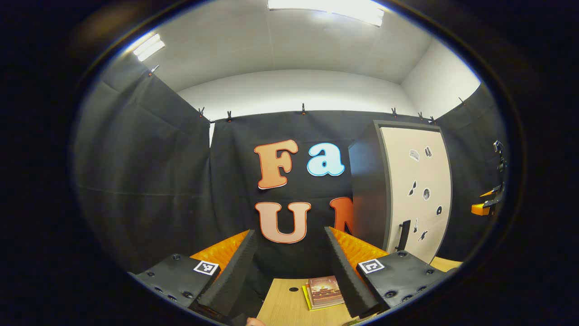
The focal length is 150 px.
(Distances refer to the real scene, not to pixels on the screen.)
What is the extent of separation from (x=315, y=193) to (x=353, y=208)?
0.798ft

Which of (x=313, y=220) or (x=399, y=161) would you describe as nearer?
(x=399, y=161)

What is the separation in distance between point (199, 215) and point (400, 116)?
1708 mm

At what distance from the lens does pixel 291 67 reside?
5.805 ft

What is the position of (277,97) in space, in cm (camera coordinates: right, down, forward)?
(-14.5, -94.9, 161.7)

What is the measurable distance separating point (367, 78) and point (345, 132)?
1803 millimetres

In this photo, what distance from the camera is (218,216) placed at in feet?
2.54

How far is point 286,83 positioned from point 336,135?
4.456 feet

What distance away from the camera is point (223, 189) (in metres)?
0.84

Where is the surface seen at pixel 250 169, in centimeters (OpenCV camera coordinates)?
(-24.3, 3.3, 89.3)

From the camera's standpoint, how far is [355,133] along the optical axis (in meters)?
0.90

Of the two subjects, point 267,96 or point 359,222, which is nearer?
point 359,222

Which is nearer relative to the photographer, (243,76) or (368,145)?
(368,145)

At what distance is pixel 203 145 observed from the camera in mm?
818

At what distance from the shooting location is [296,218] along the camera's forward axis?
0.78 meters

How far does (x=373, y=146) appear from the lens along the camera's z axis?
423 millimetres

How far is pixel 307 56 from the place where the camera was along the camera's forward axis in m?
1.50
